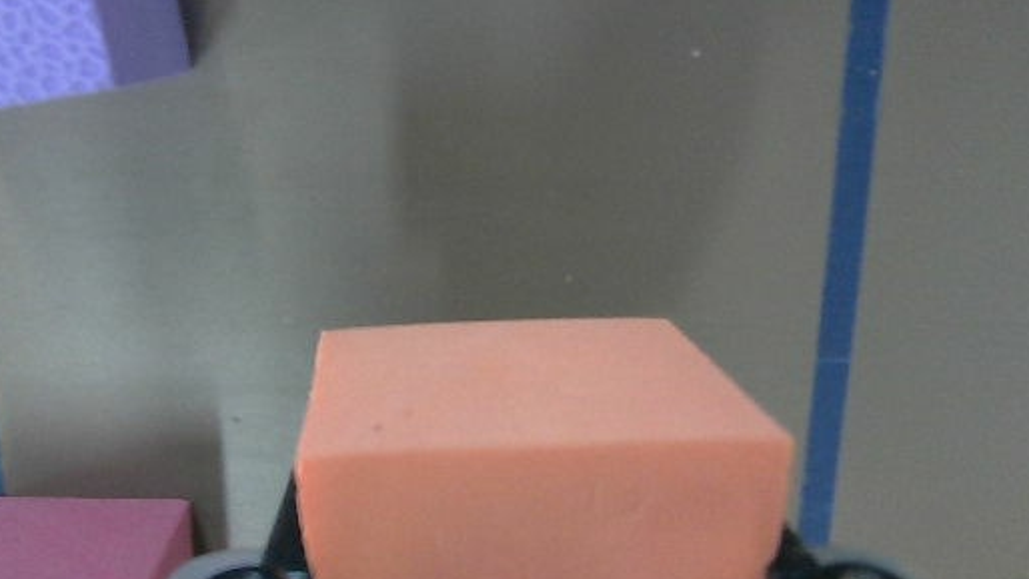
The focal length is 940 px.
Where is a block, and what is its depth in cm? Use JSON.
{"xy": [543, 503], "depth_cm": 11.2}
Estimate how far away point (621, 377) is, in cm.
13.0
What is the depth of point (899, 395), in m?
0.261
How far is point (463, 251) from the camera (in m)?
0.251
